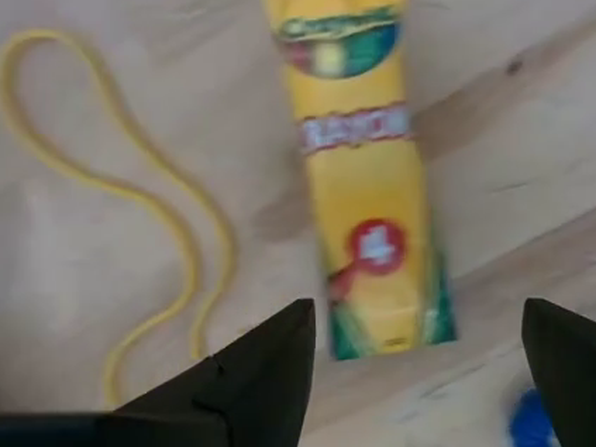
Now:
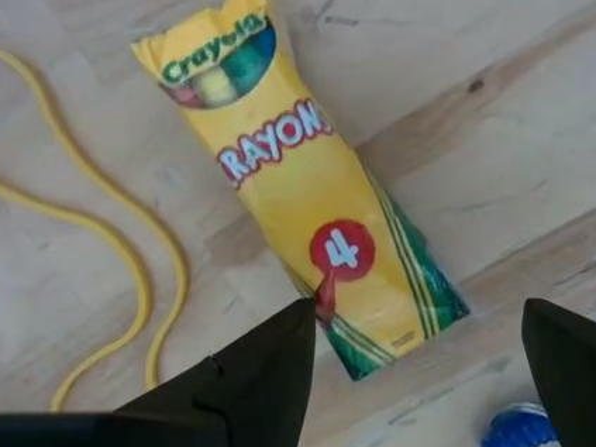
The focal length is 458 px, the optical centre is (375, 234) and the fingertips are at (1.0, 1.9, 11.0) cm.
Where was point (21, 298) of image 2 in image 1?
[77, 269]
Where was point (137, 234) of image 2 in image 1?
[186, 211]
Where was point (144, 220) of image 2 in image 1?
[193, 198]
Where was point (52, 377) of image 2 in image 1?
[105, 345]
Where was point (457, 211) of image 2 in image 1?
[494, 190]
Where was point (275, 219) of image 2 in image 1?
[330, 198]
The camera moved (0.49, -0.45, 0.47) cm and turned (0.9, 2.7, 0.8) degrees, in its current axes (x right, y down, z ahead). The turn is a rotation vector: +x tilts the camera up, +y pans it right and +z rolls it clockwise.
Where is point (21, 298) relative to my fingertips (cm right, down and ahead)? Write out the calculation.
In image 1: (77, 269)
Lens distortion: small, but the shift is too small to rely on once the turn is undone
Estimated depth ≈ 14.3 cm
Right of the camera = (x - centre x) * depth / focal length = (21 - 375) * 14.3 / 458 = -11.1 cm
Down from the camera = (y - centre y) * depth / focal length = (298 - 234) * 14.3 / 458 = 2.0 cm
Offset = (right, down, depth) - fingertips = (-11.1, 2.0, 14.3) - (1.0, 1.9, 11.0) = (-12.1, 0.1, 3.3) cm
Between the fingers? no
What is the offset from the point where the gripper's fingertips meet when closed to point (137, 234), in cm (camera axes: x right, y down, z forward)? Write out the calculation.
In image 1: (186, 211)
Lens distortion: small
Without the rotation = (186, 211) rotated by (-0.9, -2.7, -0.8) degrees = (160, 221)
Parallax in x = 160 - 137 = 23 px
Pixels from centre = 160 - 375 = -215 px
Depth = (focal length * move right - pixels from centre * move ahead) / parallax = (458 * 0.49 - (-215) * 0.47) / 23 = (224.42 - (-101.05)) / 23 = 325.47 / 23 = 14.2 cm
Right of the camera = (x - centre x) * depth / focal length = (137 - 375) * 14.2 / 458 = -7.4 cm
Down from the camera = (y - centre y) * depth / focal length = (234 - 234) * 14.2 / 458 = 0.0 cm
Offset = (right, down, depth) - fingertips = (-7.4, 0.0, 14.2) - (1.0, 1.9, 11.0) = (-8.4, -1.9, 3.2) cm
Between the fingers? no
